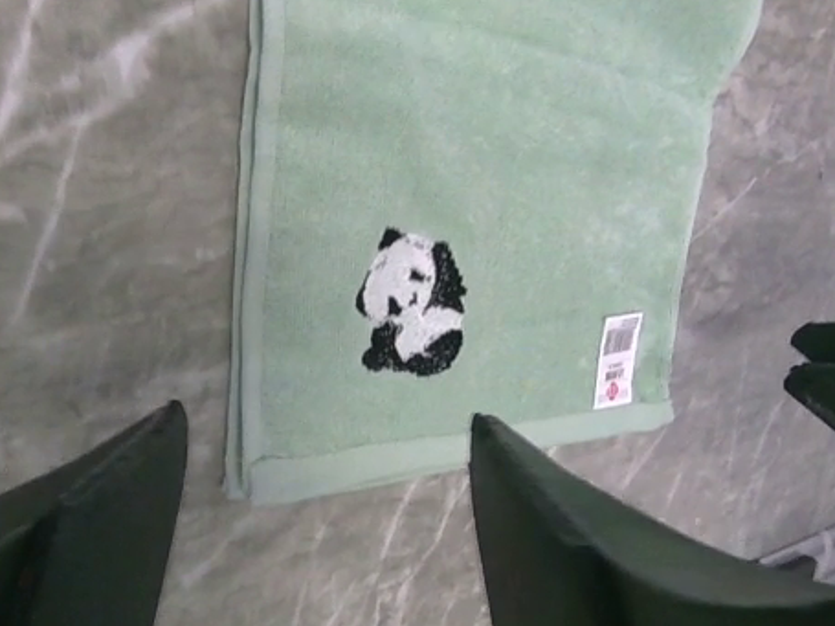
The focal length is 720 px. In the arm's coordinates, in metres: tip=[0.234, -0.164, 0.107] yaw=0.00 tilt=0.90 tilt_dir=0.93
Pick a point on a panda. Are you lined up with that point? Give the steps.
Panda: at (413, 290)
Spot straight below the gripper: (151, 343)
Gap right in the picture ~ 0.102 m
Gap up in the picture ~ 0.009 m
Picture right, in the arm's axes = (cos(yaw), sin(yaw)) = (cos(0.00), sin(0.00)) = (1.000, 0.000)
Picture up, in the arm's axes = (-sin(yaw), cos(yaw)) = (0.000, 1.000)
Move = gap right * picture right + gap up * picture up = 0.102 * (1.000, 0.000) + 0.009 * (0.000, 1.000) = (0.102, 0.009) m
Goal = tip + move = (0.234, -0.164) + (0.102, 0.009) = (0.336, -0.155) m
Length of the move = sqrt(0.102**2 + 0.009**2) = 0.102 m
Lined up (within 0.02 m)? 0.102 >= 0.02, so no
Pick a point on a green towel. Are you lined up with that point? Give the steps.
Green towel: at (487, 79)
Spot straight below the gripper: (151, 343)
Gap right in the picture ~ 0.140 m
Gap up in the picture ~ 0.091 m
Picture right, in the arm's axes = (cos(yaw), sin(yaw)) = (cos(0.00), sin(0.00)) = (1.000, 0.000)
Picture up, in the arm's axes = (-sin(yaw), cos(yaw)) = (0.000, 1.000)
Move = gap right * picture right + gap up * picture up = 0.140 * (1.000, 0.000) + 0.091 * (0.000, 1.000) = (0.140, 0.091) m
Goal = tip + move = (0.234, -0.164) + (0.140, 0.091) = (0.374, -0.073) m
Length of the move = sqrt(0.140**2 + 0.091**2) = 0.167 m
Lined up (within 0.02 m)? 0.167 >= 0.02, so no
